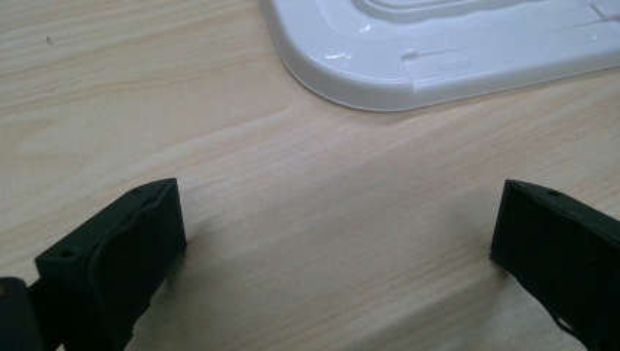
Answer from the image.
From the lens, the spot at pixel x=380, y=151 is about 11.3 cm away.
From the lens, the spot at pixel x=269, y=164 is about 11.0 cm away.
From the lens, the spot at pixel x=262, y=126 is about 11.7 cm away.
